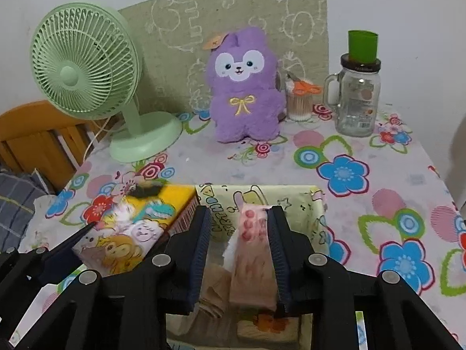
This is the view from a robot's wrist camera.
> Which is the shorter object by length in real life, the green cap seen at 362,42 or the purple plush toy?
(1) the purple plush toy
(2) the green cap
(2)
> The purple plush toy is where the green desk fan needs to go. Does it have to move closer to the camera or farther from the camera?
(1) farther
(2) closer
(1)
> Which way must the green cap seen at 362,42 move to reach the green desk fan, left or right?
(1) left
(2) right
(1)
